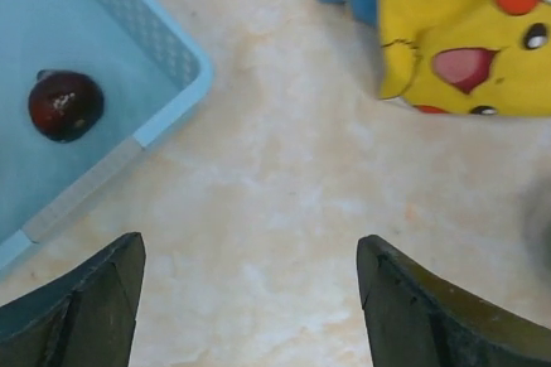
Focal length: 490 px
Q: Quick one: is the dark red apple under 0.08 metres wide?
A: Yes.
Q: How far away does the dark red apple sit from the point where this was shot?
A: Roughly 0.323 metres.
